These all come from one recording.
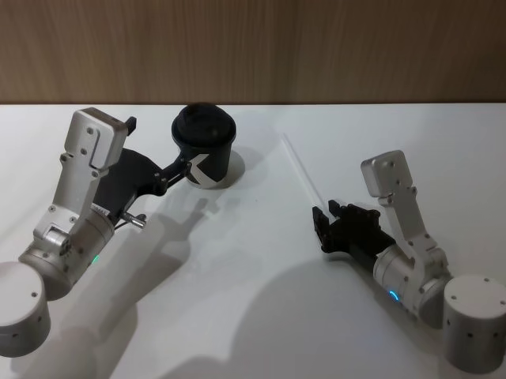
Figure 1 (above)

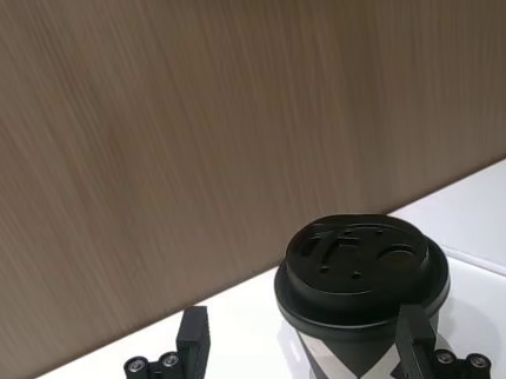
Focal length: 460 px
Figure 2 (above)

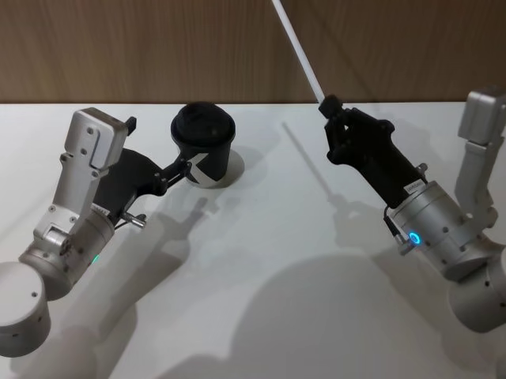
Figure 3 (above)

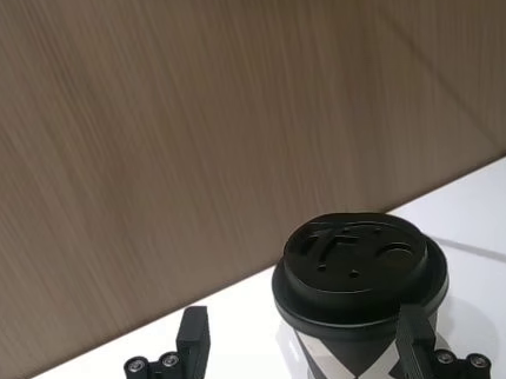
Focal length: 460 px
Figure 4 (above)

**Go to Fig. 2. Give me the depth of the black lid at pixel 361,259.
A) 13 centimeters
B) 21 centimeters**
B

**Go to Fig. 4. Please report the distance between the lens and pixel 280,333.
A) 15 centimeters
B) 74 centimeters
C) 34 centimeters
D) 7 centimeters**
C

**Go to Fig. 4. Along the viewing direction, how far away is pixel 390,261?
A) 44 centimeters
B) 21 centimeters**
B

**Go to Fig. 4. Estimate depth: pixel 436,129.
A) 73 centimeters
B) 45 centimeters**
B

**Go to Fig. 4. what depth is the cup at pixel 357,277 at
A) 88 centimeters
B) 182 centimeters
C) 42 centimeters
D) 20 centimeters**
D

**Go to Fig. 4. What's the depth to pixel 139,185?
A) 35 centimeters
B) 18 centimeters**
A

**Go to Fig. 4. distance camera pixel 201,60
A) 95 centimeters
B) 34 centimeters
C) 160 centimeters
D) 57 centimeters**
B

